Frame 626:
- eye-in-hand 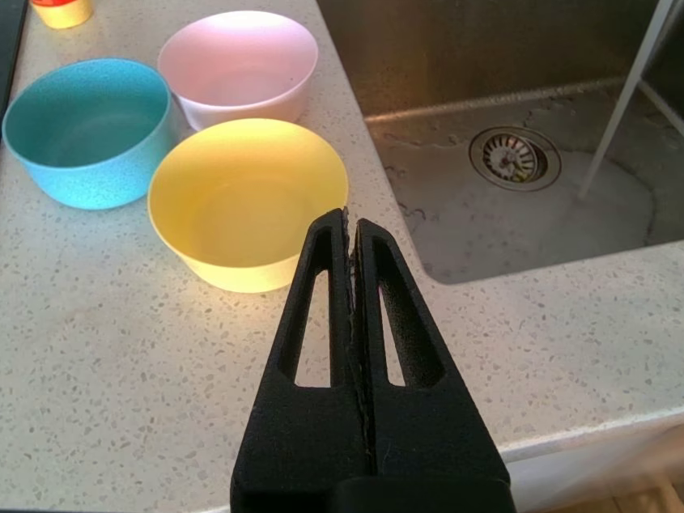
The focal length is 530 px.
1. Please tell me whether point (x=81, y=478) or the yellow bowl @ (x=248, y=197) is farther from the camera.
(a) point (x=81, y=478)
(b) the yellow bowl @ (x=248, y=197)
b
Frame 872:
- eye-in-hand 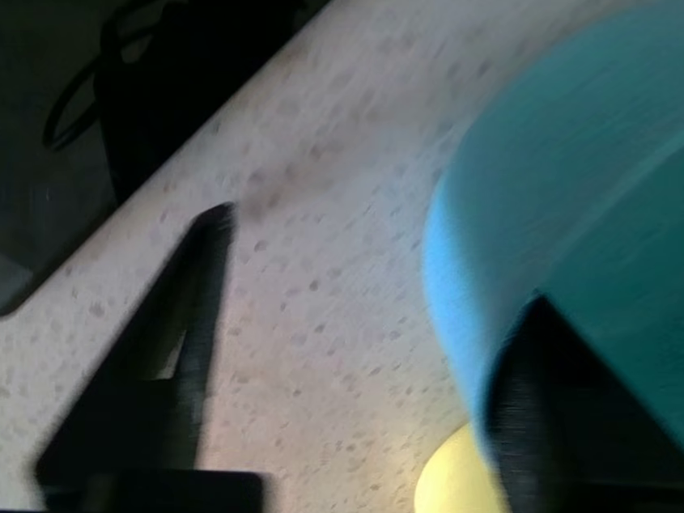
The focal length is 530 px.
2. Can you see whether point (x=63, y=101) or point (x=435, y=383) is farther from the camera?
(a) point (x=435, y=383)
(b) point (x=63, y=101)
a
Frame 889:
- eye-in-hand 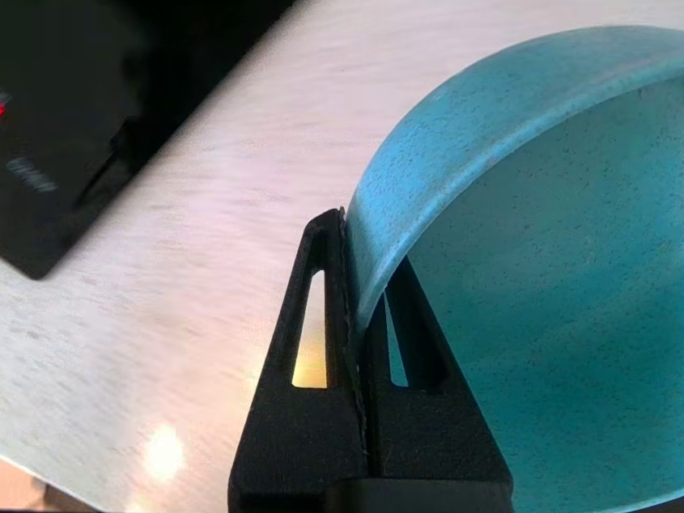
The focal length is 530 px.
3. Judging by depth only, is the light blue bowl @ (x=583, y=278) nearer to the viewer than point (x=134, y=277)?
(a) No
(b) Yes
b
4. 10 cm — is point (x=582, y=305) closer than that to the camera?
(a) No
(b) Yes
a
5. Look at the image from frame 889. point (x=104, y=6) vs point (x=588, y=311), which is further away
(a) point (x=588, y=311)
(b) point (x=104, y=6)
b
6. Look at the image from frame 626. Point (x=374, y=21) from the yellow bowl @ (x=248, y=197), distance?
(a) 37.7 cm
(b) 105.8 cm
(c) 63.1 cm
a
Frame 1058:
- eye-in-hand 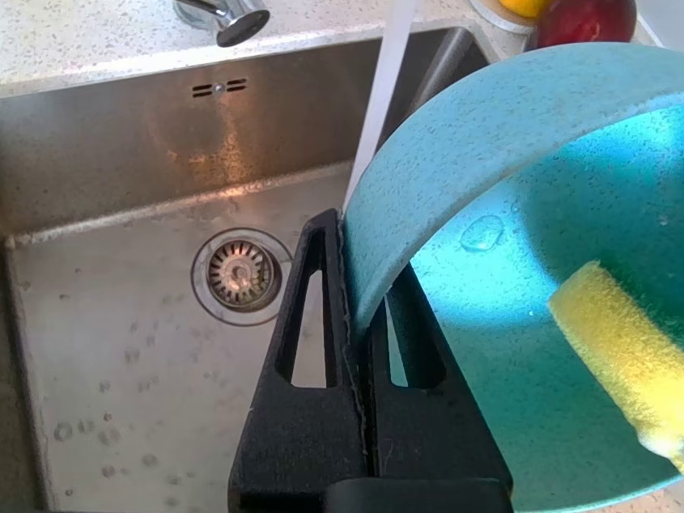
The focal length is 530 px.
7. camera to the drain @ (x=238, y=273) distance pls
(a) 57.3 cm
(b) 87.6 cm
a
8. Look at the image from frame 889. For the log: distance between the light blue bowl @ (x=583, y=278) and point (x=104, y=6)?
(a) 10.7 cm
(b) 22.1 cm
b
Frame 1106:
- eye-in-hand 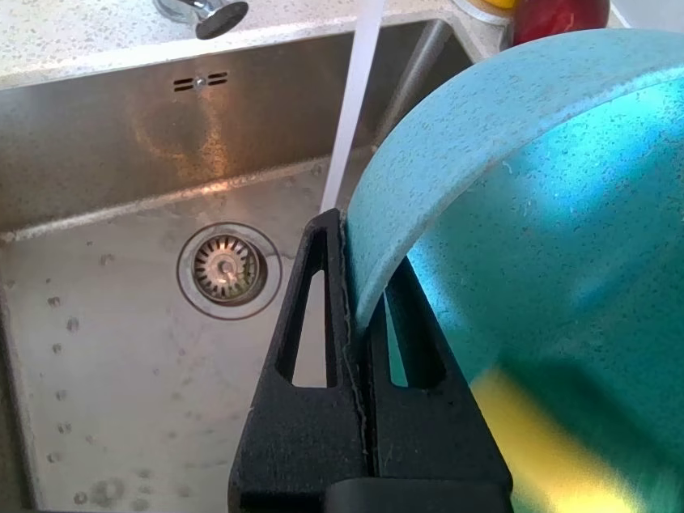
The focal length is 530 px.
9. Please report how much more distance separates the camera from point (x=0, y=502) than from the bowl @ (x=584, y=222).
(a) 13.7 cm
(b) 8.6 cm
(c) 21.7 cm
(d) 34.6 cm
c
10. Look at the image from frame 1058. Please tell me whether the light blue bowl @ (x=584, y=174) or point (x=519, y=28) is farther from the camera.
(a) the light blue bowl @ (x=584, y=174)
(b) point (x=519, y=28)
b
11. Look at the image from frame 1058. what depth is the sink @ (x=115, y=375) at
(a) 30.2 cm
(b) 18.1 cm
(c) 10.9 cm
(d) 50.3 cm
d
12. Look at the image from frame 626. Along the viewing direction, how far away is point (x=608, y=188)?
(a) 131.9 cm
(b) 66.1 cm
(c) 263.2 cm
b
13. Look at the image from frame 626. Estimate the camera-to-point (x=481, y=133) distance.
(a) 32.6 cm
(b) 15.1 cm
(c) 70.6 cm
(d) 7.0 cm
c
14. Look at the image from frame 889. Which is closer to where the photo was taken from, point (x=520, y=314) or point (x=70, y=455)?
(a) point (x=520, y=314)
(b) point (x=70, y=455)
a
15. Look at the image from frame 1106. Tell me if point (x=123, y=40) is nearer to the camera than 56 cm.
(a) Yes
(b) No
a
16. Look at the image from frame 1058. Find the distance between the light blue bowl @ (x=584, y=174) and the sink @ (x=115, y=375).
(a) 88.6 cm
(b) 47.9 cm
b
